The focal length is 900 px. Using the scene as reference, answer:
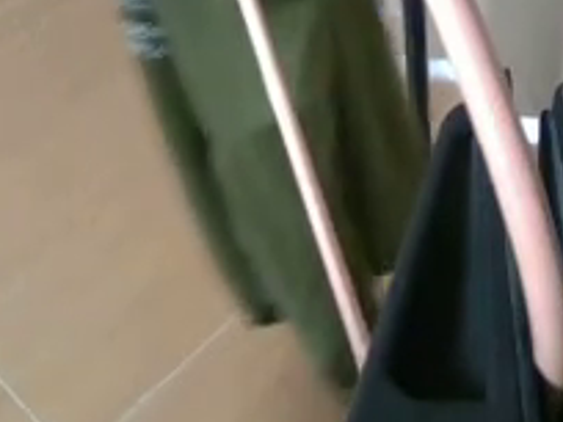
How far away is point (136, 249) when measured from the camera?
133.7cm

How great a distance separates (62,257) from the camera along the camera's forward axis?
4.467 feet

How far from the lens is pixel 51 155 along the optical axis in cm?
145.4

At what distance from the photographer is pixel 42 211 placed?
4.618ft

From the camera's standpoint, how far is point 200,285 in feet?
4.225

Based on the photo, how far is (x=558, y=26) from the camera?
105.2 cm
